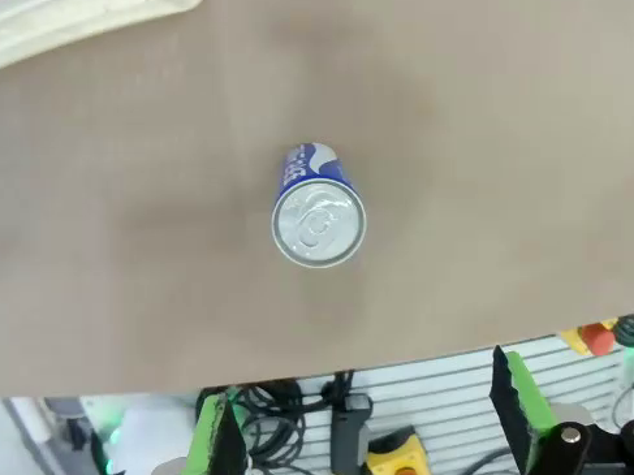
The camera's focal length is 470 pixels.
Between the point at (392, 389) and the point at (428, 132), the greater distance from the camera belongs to the point at (392, 389).
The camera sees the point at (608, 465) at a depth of 0.08 meters.
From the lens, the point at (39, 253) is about 0.39 meters away.
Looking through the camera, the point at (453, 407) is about 0.65 meters away.
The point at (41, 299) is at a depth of 0.41 meters.
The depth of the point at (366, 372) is 0.62 meters.
